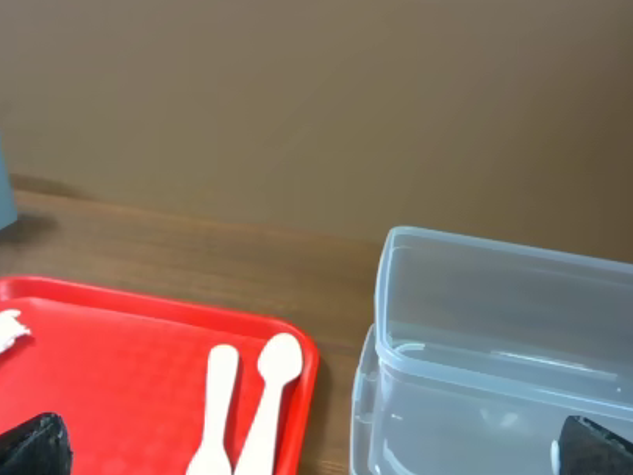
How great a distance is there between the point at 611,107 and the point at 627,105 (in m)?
0.014

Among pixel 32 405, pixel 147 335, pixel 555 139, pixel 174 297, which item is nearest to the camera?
pixel 32 405

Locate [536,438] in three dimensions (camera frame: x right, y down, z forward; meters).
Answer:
(0.113, 0.103, 0.257)

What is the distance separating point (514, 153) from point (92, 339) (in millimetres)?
451

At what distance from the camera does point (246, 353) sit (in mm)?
395

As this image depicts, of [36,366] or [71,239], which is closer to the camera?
[36,366]

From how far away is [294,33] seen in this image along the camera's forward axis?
53.1 centimetres

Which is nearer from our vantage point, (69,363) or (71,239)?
(69,363)

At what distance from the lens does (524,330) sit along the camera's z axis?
1.375ft

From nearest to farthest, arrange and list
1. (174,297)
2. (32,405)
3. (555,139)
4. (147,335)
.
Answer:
(32,405), (147,335), (174,297), (555,139)

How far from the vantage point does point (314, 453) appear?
1.041 feet

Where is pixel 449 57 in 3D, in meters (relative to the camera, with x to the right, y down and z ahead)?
(0.134, -0.182, 0.516)

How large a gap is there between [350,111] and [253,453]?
378mm

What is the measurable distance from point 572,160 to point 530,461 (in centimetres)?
37.4

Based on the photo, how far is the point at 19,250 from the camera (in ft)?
1.682

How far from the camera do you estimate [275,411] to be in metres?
0.332

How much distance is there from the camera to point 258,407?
1.092 feet

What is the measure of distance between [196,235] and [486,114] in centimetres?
34.7

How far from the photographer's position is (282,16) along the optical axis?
52.6cm

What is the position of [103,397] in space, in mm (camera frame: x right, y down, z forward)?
(-144, 109, 339)

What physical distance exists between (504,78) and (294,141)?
229 millimetres

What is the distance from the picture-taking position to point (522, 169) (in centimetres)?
55.3

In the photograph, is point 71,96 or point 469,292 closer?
point 469,292
